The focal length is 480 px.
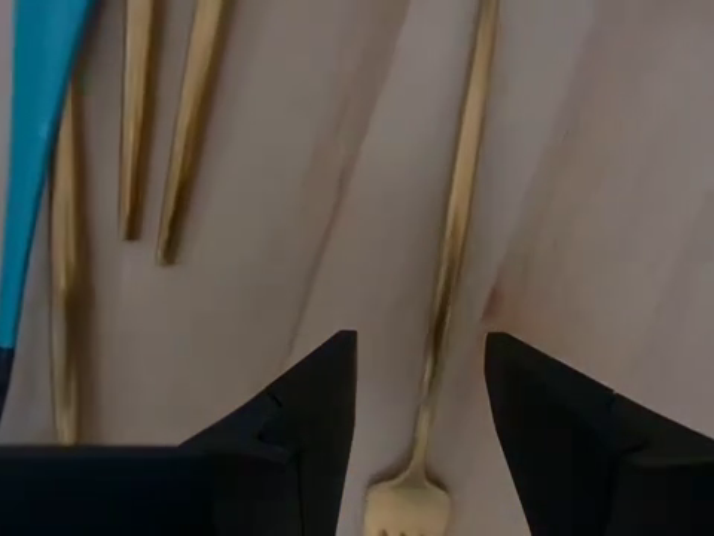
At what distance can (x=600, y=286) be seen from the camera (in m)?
0.129

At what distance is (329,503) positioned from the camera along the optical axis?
77 millimetres

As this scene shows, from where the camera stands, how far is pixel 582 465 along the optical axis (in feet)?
0.208

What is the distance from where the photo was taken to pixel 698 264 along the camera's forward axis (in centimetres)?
12.7

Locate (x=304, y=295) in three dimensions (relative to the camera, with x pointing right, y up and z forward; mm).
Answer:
(-14, -7, 130)

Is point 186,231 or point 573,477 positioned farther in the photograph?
point 186,231

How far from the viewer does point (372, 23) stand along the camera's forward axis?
0.123m

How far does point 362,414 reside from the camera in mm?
133

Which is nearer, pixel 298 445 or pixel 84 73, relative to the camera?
pixel 298 445

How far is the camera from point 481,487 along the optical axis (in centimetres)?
13.5

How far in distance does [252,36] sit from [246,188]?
3.8 cm

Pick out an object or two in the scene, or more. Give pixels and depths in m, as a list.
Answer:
- slim gold-coloured metal fork (448, 283): 0.129 m

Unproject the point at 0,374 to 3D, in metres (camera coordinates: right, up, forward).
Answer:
(-0.090, -0.027, 0.126)

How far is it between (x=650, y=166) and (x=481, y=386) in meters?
0.075

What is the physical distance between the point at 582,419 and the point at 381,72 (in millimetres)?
96

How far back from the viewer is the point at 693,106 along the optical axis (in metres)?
0.123

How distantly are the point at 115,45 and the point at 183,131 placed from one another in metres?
0.027
